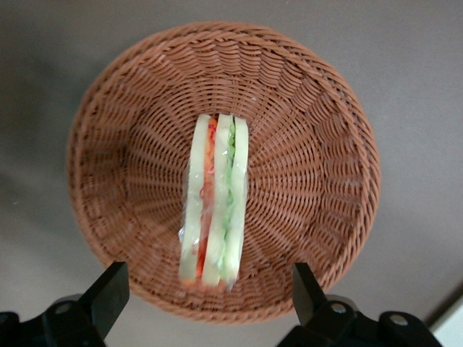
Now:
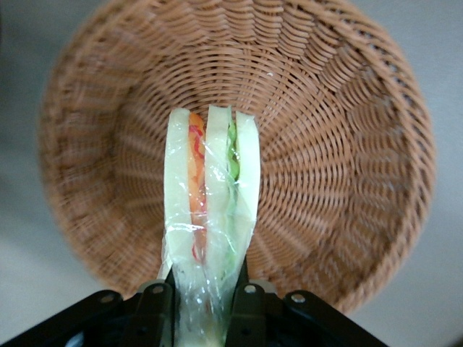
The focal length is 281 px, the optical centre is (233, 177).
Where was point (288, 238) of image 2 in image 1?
[272, 232]
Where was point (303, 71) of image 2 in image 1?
[279, 96]
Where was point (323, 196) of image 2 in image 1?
[300, 195]
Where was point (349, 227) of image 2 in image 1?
[322, 220]
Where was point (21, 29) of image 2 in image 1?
[53, 65]
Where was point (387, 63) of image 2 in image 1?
[338, 89]
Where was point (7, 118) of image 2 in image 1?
[35, 137]
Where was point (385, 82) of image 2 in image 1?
[338, 104]
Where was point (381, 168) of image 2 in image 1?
[342, 170]
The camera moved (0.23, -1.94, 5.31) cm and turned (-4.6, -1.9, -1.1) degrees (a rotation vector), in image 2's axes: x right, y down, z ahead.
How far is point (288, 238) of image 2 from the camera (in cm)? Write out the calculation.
Match in image 1: (272, 232)
Lens distortion: small
Corrected for the turn = (272, 232) rotated by (4.6, 1.9, 1.1) degrees = (280, 210)
Parallax in y = 210 - 238 = -28 px
Pixels from centre = 210 - 177 = 33 px
Depth = (focal length · move down - pixels from centre · move ahead) / parallax = (281 · (-1.94) - 33 · 5.31) / (-28) = (-545.14 - 175.23) / (-28) = -720.37 / (-28) = 25.7 cm
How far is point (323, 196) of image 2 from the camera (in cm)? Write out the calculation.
Match in image 1: (300, 195)
Lens distortion: small
Corrected for the turn = (300, 195) rotated by (4.6, 1.9, 1.1) degrees = (310, 174)
Parallax in y = 174 - 196 = -22 px
Pixels from centre = 174 - 177 = -3 px
Depth = (focal length · move down - pixels from centre · move ahead) / parallax = (281 · (-1.94) - (-3) · 5.31) / (-22) = (-545.14 - (-15.93)) / (-22) = -529.21 / (-22) = 24.1 cm
